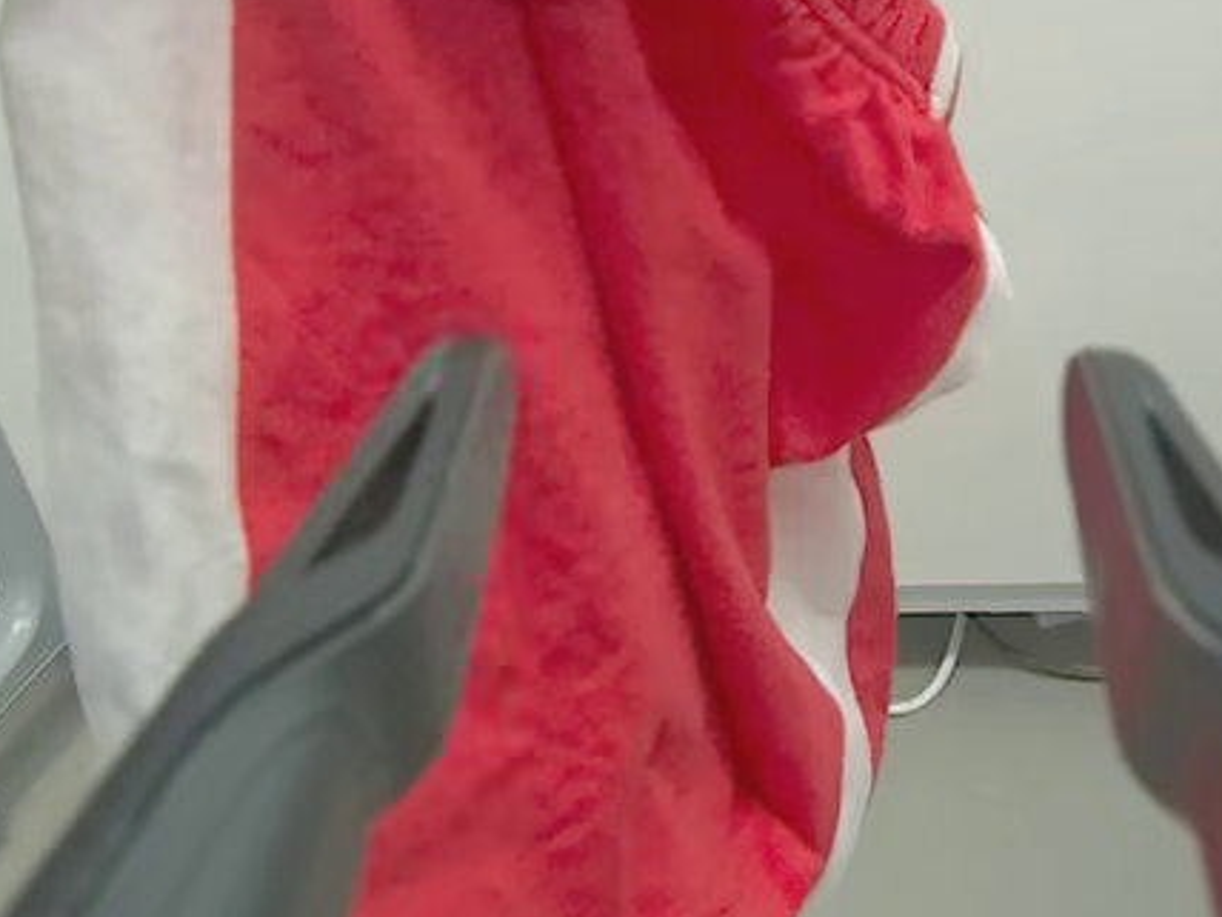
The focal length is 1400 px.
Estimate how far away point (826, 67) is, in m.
0.186
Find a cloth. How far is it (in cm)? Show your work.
Pixel: (472, 32)
Endpoints: (39, 283), (968, 194)
Size in pixels = √((968 − 39)² + (283 − 194)²) = 933 px
Physical size ≈ 11.8 cm
Distance from the camera = focal length × physical size ÷ size in pixels = 1400 × 11.8 ÷ 933 = 17.7 cm
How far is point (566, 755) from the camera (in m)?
0.190
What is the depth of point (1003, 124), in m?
0.690
